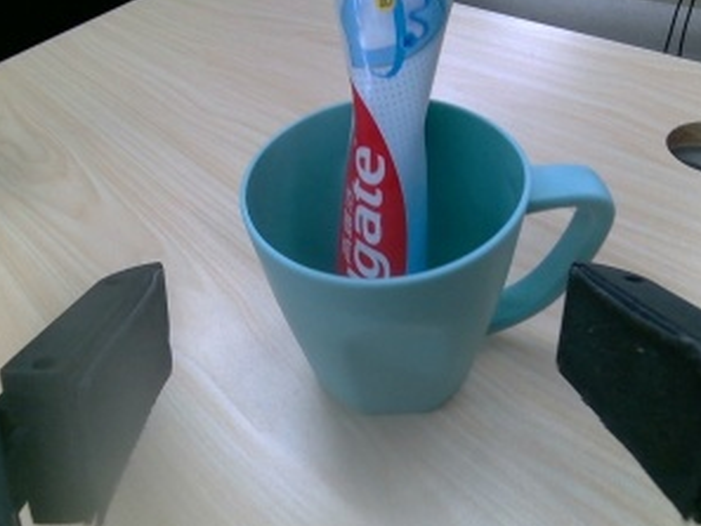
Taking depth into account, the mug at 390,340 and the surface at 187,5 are twenty inches apart.
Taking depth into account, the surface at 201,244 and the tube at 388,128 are seven inches apart.
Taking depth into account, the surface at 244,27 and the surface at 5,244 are eleven inches apart.
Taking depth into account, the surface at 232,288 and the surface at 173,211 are three inches apart.
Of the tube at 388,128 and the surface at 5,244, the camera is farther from the surface at 5,244.
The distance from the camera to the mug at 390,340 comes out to six inches.
